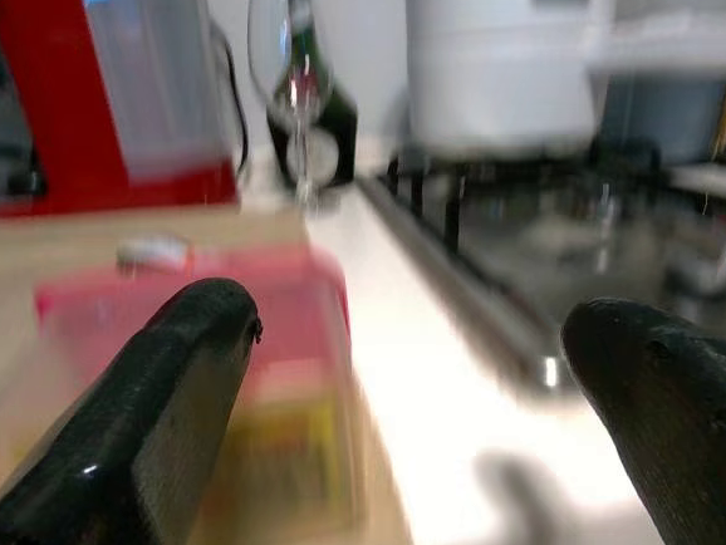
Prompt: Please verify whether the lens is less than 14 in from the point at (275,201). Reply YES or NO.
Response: NO

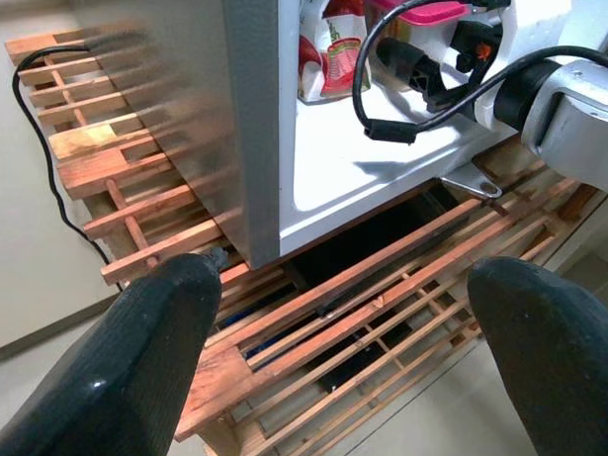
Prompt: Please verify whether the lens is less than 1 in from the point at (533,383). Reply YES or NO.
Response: NO

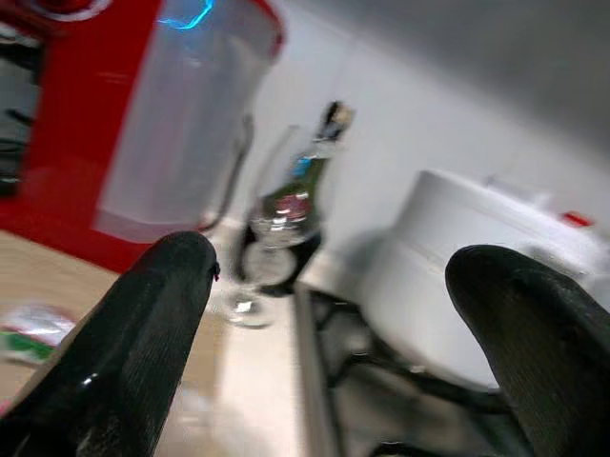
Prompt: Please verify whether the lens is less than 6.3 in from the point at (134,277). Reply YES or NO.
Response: YES

